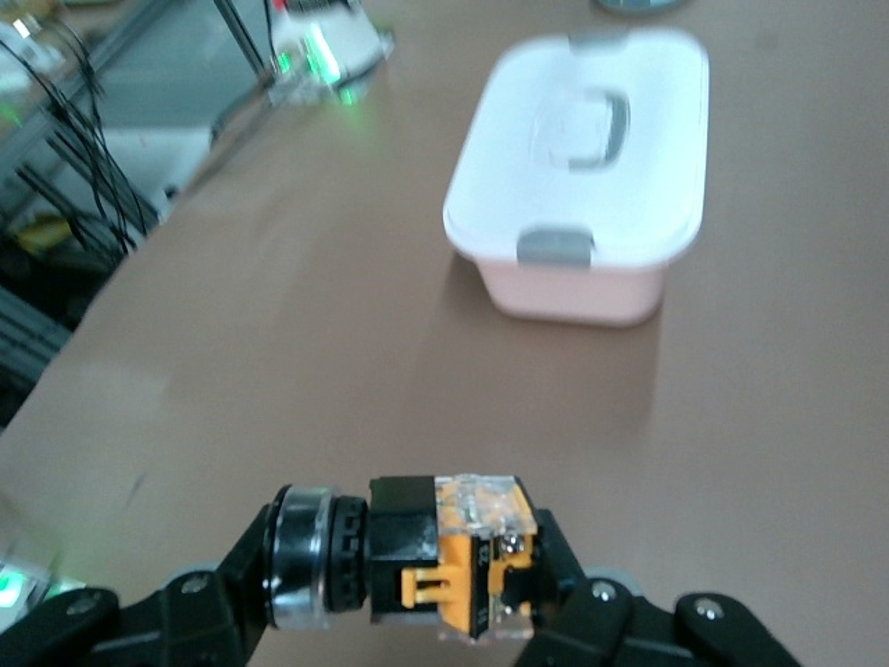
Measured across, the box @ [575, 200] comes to 23.2 cm.
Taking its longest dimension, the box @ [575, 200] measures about 32.9 cm.
